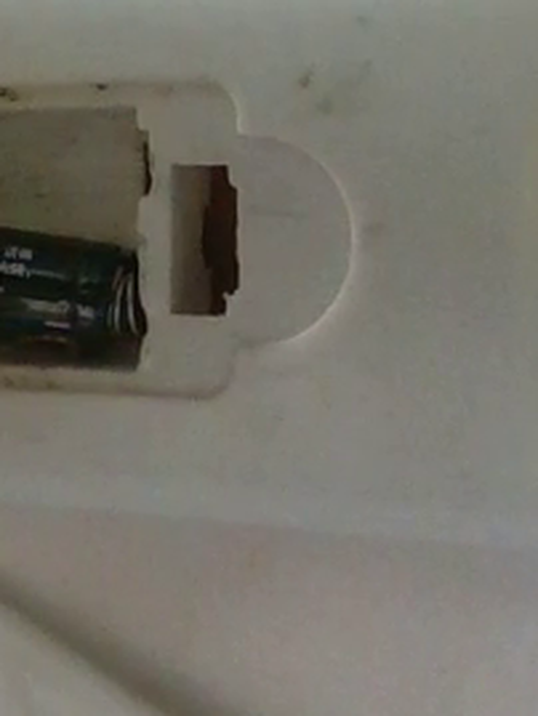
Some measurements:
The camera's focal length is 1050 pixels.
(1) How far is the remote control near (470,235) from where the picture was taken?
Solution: roughly 0.076 metres
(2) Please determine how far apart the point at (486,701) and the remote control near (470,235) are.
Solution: roughly 0.045 metres
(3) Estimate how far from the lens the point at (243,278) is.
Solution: roughly 0.080 metres
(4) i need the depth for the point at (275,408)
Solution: roughly 0.082 metres
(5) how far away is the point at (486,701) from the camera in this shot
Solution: roughly 0.098 metres
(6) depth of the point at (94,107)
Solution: roughly 0.082 metres
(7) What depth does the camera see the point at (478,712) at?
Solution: roughly 0.098 metres
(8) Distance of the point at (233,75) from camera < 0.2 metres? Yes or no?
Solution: yes
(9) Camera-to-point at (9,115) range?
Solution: roughly 0.086 metres
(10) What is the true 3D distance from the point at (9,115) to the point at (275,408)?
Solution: roughly 0.033 metres
